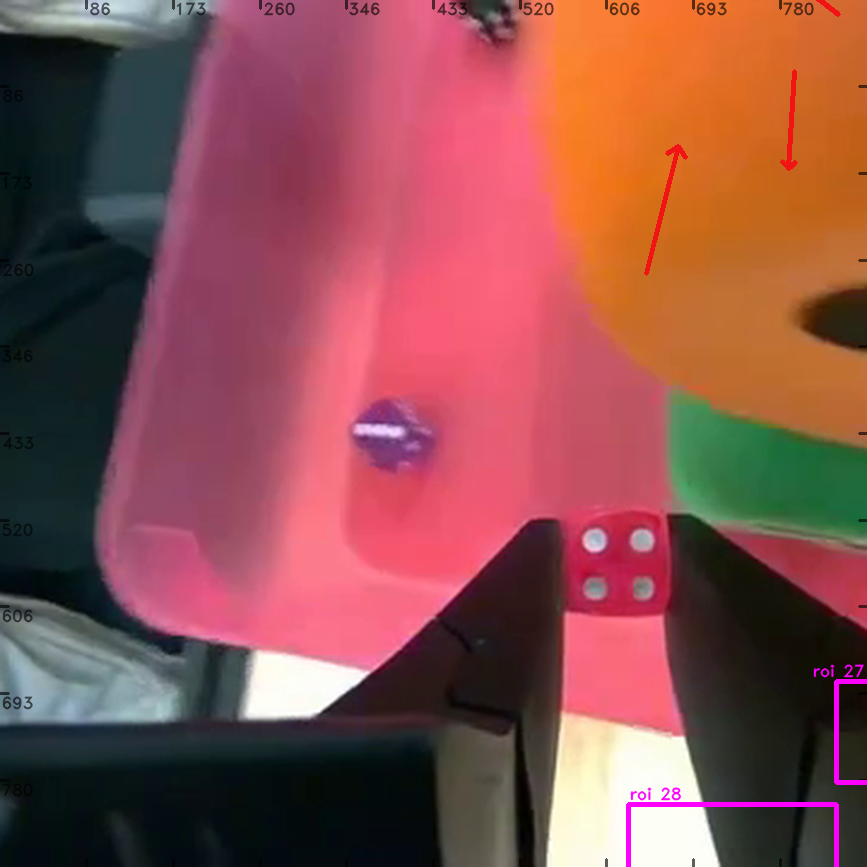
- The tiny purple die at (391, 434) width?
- Approx. 0.6in.
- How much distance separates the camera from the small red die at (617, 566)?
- Approx. 3.8in.
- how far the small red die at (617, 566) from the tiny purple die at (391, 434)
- Approx. 4.3in.
